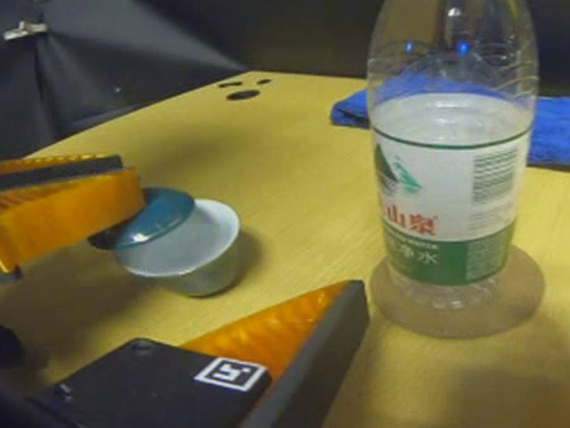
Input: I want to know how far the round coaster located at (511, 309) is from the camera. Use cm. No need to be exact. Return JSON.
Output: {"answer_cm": 16}
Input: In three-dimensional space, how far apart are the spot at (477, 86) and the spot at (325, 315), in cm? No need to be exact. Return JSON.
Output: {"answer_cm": 10}
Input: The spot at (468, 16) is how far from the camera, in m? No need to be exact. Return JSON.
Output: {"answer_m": 0.10}
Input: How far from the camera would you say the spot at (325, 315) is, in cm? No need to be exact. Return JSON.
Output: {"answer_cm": 13}
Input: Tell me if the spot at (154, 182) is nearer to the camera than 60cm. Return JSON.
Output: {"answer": true}
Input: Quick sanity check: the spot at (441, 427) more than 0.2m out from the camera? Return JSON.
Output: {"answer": false}
